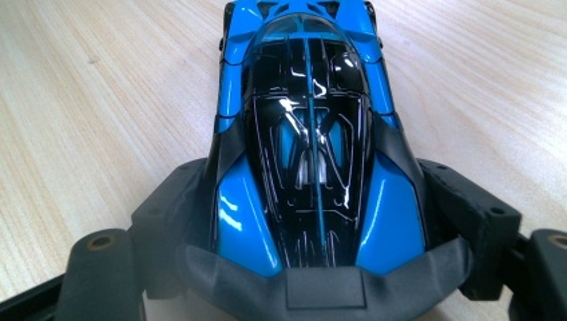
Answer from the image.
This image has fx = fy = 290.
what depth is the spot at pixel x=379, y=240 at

7.3 centimetres.

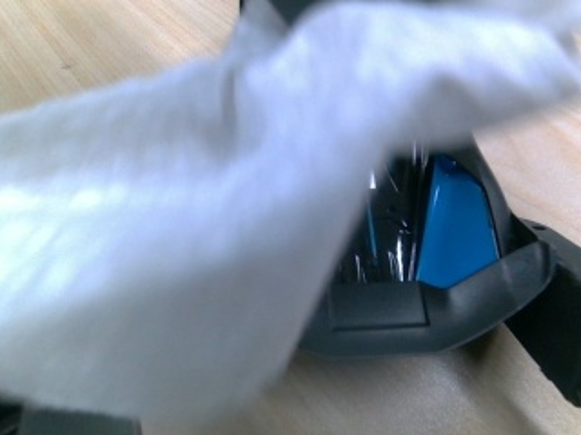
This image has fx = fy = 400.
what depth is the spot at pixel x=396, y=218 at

7.5 centimetres.

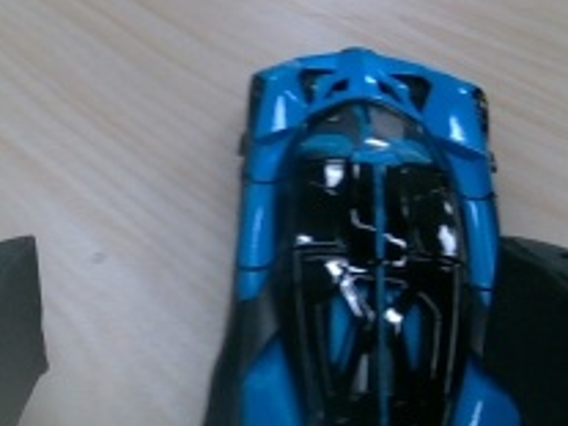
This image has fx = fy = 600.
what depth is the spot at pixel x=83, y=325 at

15.2 centimetres.

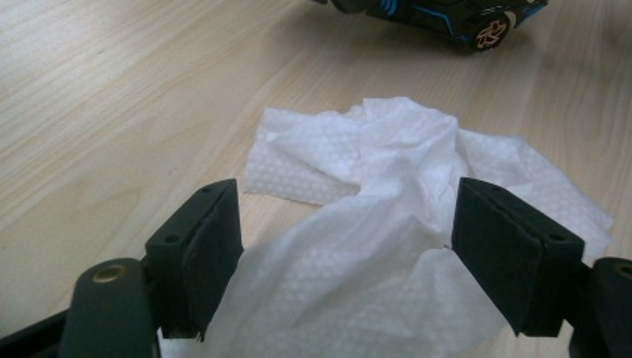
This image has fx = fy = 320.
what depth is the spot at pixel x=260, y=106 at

15.8 centimetres.

